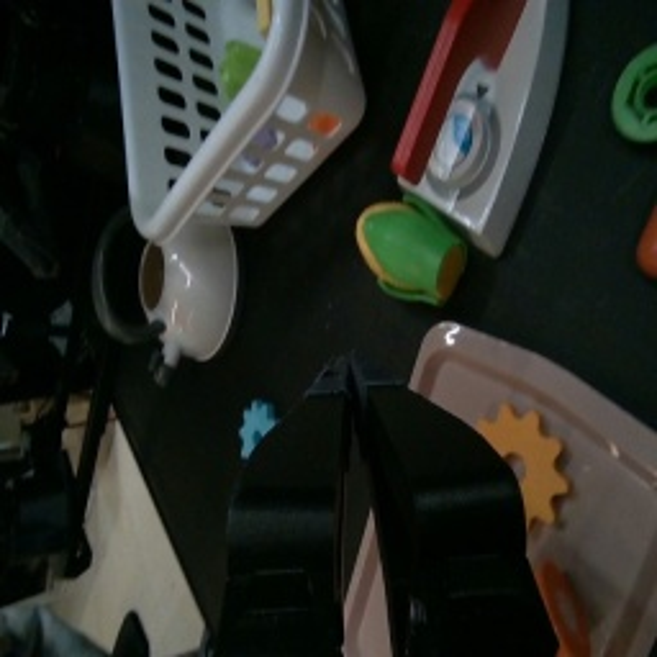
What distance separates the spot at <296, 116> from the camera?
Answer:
28.3 centimeters
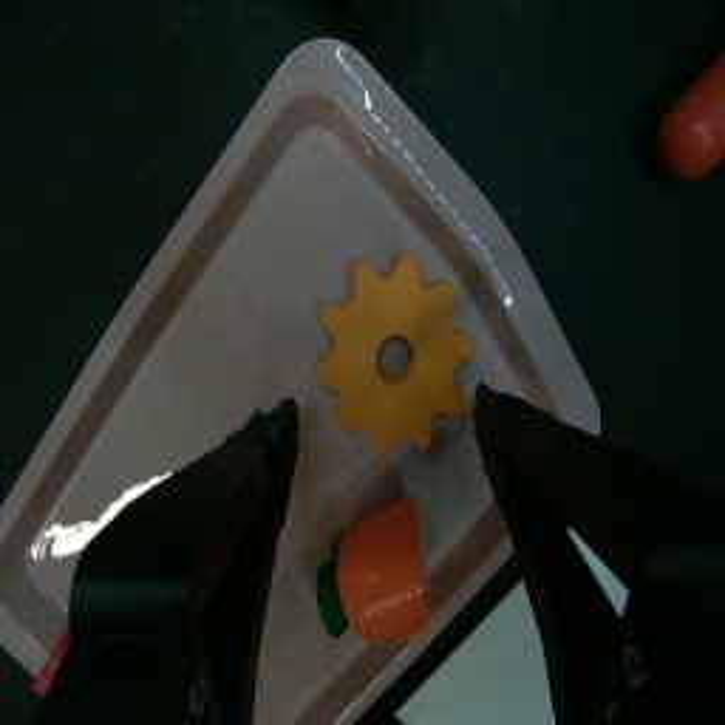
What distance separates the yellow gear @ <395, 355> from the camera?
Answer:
16.0 centimeters
